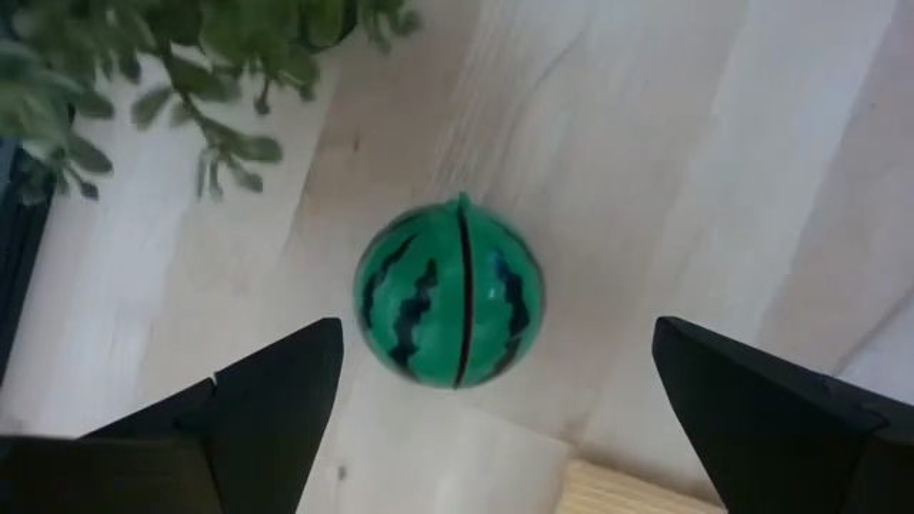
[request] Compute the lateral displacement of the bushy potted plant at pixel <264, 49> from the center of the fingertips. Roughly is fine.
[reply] left: 5 cm
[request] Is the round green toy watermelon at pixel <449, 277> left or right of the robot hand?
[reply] left
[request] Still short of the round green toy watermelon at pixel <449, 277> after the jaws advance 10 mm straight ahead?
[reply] yes
